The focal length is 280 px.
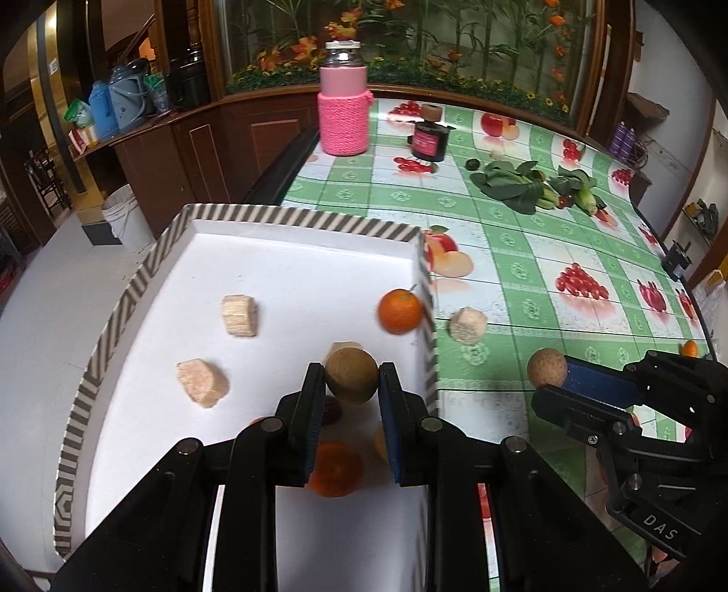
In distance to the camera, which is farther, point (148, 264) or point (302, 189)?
point (302, 189)

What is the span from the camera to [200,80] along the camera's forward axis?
0.814 meters

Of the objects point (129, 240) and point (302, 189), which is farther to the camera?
point (129, 240)

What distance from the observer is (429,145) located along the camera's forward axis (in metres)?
0.373

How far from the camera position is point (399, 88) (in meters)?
0.924

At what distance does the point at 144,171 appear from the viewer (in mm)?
1018

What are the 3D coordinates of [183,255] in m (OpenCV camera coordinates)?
(-0.159, -0.041, 0.230)

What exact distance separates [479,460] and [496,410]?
0.406ft

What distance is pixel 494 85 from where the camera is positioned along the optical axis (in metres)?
0.883

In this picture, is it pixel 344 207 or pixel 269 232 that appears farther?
pixel 344 207

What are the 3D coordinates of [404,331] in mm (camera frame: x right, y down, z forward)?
(37, 23, 192)

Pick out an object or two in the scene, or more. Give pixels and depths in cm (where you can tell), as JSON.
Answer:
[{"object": "white tray", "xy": [291, 269], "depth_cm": 23.1}, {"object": "small orange", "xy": [690, 349]}, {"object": "brown round fruit", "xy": [351, 375], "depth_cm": 11.0}, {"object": "dark jar", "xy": [429, 139], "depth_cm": 36.6}, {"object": "pink knit-covered jar", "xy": [344, 114], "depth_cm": 33.7}]

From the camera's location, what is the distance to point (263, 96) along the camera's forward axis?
93.3cm

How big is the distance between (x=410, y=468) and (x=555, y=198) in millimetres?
429

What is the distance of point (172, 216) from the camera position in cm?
125.8

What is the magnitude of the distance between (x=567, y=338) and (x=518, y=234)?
0.468 ft

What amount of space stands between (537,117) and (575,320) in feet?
4.282

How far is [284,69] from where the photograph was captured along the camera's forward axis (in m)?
0.881
